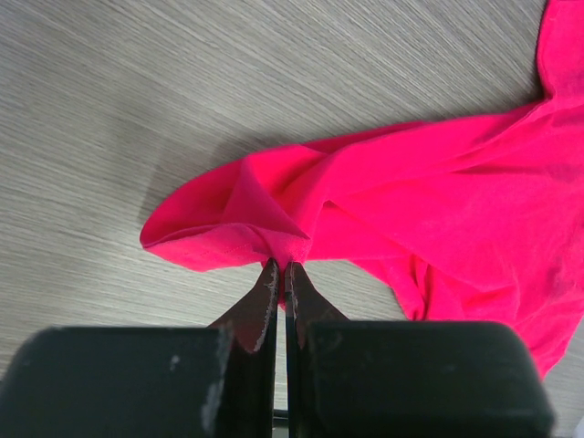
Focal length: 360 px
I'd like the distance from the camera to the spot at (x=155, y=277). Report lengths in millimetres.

263

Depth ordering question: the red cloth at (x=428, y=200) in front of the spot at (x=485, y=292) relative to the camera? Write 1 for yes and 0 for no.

1

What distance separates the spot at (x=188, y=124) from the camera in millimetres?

239

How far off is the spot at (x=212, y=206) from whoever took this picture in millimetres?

245

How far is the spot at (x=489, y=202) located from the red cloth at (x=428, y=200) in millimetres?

83

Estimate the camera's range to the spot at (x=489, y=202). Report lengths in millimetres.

354

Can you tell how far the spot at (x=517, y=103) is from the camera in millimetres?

353

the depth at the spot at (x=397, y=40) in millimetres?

281

